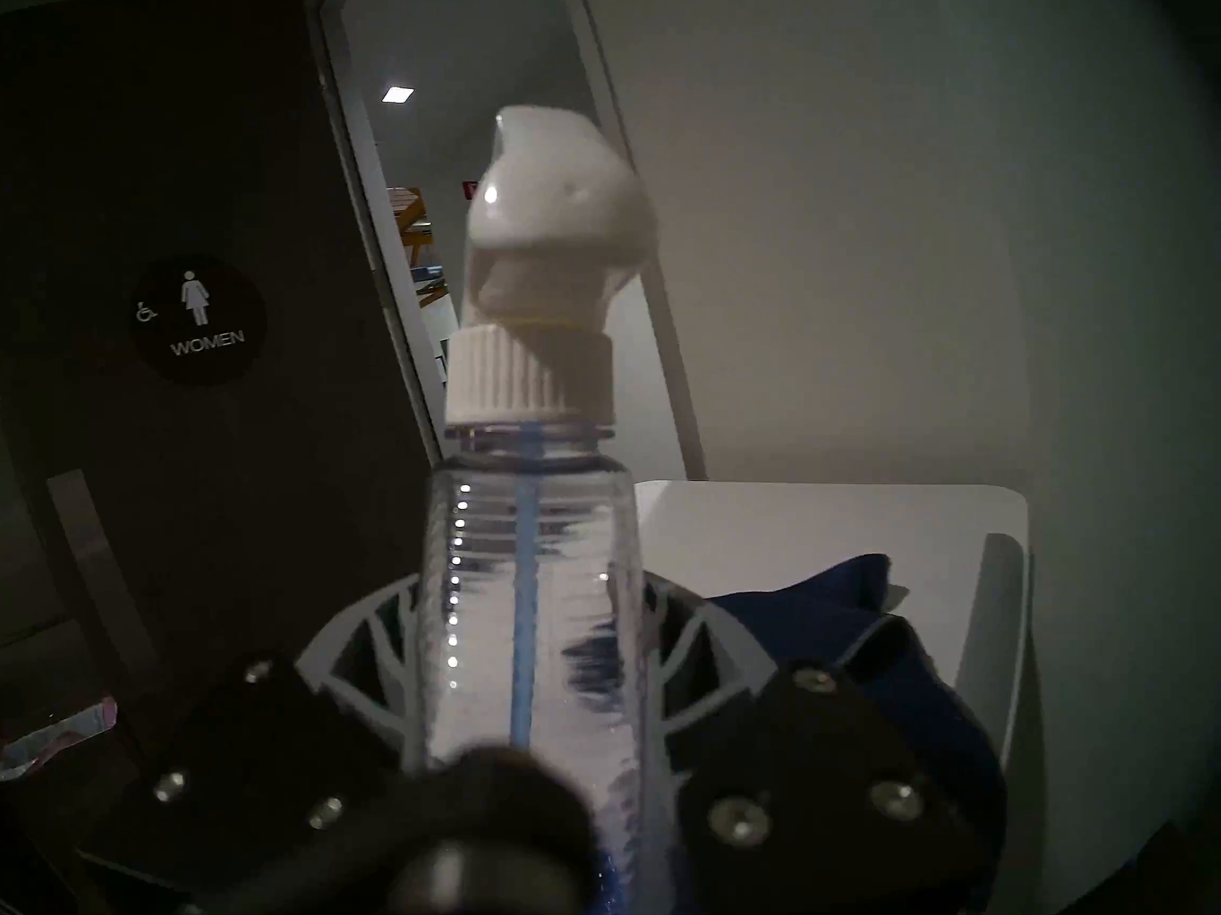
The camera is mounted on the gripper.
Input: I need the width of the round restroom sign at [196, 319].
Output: 11.6 in
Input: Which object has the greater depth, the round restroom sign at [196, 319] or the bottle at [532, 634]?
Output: The round restroom sign
